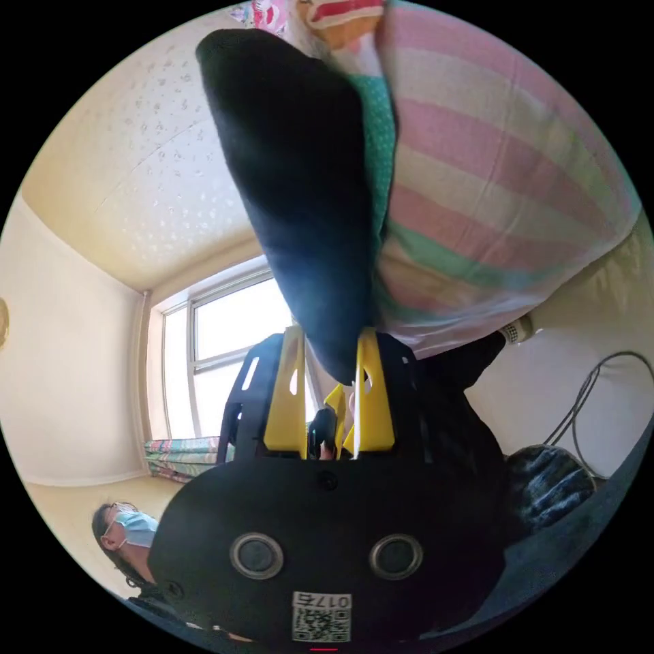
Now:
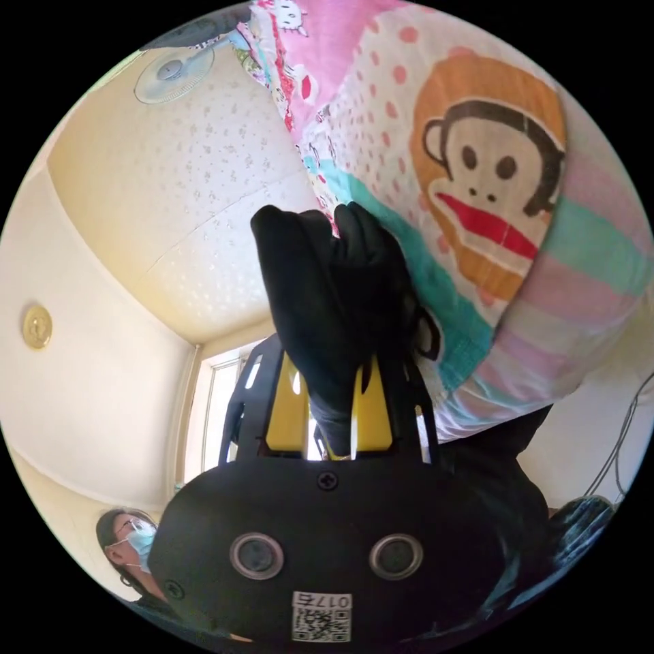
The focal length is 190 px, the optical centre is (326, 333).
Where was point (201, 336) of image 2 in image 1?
[148, 281]
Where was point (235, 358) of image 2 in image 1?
[184, 300]
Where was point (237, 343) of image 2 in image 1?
[185, 283]
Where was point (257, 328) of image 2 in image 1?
[205, 265]
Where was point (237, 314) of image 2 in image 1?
[183, 252]
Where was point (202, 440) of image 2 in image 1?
[160, 392]
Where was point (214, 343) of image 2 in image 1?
[162, 286]
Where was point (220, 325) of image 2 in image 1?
[166, 267]
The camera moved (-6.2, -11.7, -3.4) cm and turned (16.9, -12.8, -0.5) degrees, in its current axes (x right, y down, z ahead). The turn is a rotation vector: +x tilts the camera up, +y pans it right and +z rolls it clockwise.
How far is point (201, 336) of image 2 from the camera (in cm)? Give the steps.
In image 1: (148, 281)
Lens distortion: too large to triangulate
Depth by eye ~ 257.5 cm
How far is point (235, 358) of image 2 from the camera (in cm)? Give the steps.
In image 1: (184, 300)
Lens distortion: too large to triangulate
Depth by eye ~ 260.2 cm
